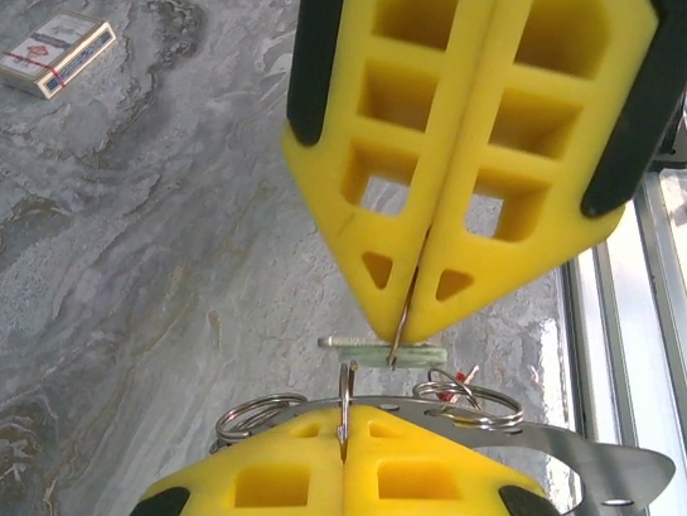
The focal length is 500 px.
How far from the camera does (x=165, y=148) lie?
1.204 feet

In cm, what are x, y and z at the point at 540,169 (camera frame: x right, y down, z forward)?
(2.7, -1.2, 6.8)

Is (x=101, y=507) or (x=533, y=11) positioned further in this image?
(x=101, y=507)

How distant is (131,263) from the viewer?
316 millimetres

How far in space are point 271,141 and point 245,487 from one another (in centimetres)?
31.8

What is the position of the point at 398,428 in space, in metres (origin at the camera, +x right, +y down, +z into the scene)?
(0.009, 0.028, 0.081)

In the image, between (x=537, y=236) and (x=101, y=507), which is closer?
(x=537, y=236)

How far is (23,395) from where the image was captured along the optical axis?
0.28 metres

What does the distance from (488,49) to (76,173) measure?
0.37 meters

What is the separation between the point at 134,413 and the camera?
0.875 ft

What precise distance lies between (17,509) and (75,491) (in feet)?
0.10

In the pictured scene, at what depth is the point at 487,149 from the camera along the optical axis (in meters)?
0.07

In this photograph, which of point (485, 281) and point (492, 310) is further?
point (492, 310)

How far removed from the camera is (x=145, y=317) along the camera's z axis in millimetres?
296

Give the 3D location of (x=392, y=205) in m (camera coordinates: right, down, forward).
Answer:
(0.032, -0.035, 0.327)

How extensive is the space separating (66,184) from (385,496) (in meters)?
0.36

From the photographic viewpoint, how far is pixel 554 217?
2.77 inches

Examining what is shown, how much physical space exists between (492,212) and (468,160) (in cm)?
26.2

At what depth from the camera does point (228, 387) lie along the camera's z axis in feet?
0.89

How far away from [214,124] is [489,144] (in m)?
0.34

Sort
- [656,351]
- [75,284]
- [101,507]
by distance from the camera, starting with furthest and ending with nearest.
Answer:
1. [75,284]
2. [656,351]
3. [101,507]

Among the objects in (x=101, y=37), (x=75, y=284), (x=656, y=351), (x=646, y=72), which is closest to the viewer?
(x=646, y=72)

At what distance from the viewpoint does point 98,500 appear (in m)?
0.24
